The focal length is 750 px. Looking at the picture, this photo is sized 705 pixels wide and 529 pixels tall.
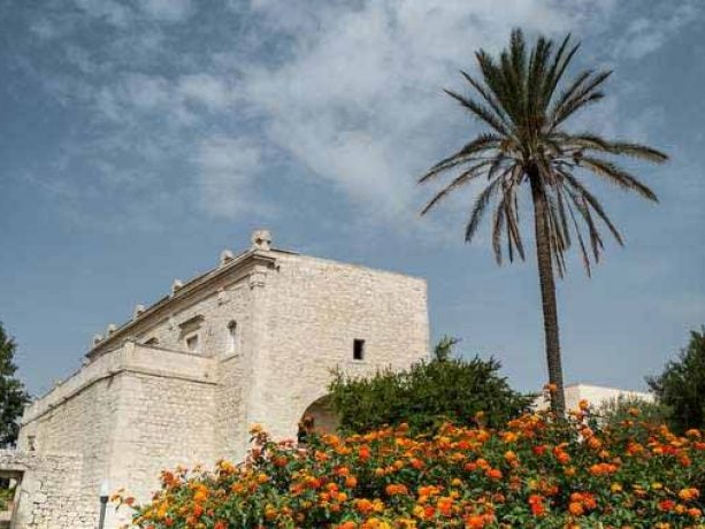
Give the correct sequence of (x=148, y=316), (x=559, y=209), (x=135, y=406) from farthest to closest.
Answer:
1. (x=148, y=316)
2. (x=135, y=406)
3. (x=559, y=209)

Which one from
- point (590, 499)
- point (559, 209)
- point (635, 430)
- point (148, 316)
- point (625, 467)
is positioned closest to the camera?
point (590, 499)

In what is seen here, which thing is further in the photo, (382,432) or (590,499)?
(382,432)

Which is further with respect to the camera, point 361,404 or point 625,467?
point 361,404

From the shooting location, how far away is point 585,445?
7433 mm

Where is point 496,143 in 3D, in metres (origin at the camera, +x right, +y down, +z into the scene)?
(3.53, -2.98, 18.52)

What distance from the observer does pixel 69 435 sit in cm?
2628

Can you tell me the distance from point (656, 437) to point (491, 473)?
8.39 ft

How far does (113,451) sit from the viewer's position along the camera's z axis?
72.0ft

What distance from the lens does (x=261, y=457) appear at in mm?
7702

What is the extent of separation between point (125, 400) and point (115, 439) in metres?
1.18

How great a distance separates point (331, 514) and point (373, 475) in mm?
694

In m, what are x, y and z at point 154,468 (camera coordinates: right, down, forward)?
(-5.93, 6.12, 22.49)

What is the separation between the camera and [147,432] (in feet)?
74.3

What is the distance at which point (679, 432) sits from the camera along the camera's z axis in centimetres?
2439

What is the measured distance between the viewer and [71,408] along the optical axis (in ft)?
87.5

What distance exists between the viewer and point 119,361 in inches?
912

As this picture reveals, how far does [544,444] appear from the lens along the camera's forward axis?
750 cm

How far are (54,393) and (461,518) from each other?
2688cm

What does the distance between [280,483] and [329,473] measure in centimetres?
63

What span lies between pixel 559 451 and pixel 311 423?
2.62 meters

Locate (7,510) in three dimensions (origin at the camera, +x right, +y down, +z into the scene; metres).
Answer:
(-11.37, 8.09, 24.65)

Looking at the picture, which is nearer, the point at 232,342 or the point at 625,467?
the point at 625,467
